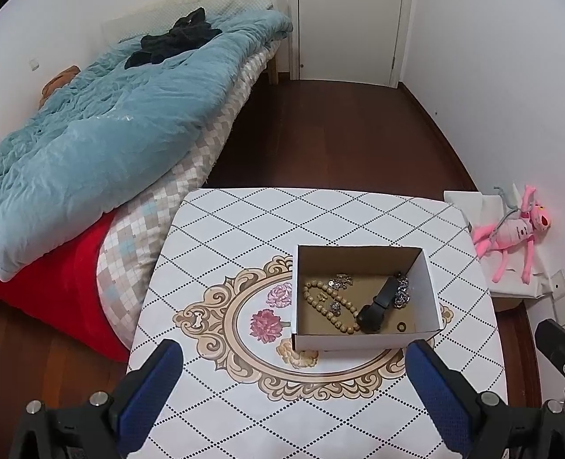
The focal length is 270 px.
In this image, the depth of pixel column 273, row 87 is roughly 197.4cm.
The distance from the camera to pixel column 320, row 198 is 49.5cm.
The camera sees the open cardboard box at column 367, row 340 at a depth of 27.7cm.
Of the two, the blue quilt at column 105, row 139 and the black wristband at column 376, row 309, the one nearest the camera is the black wristband.
Between pixel column 127, row 167 and the patterned table at column 290, row 426, the one that comes first in depth is the patterned table at column 290, row 426.
Between the open cardboard box at column 367, row 340 and the blue quilt at column 105, row 139, the distance is 54.0cm.
